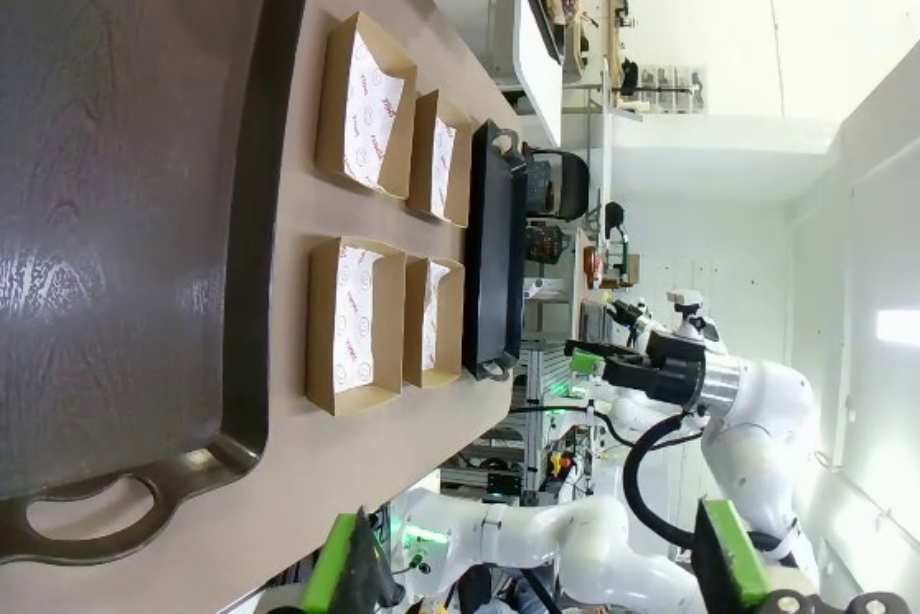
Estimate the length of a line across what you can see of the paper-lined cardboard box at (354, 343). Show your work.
Actual span ≈ 15.8 cm
Edges: (352, 414), (359, 239)
Apparent span = √((359 - 352)² + (414 - 239)²) = 175 px
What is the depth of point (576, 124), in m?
4.216
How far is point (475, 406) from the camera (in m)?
0.933
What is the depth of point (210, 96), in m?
0.317
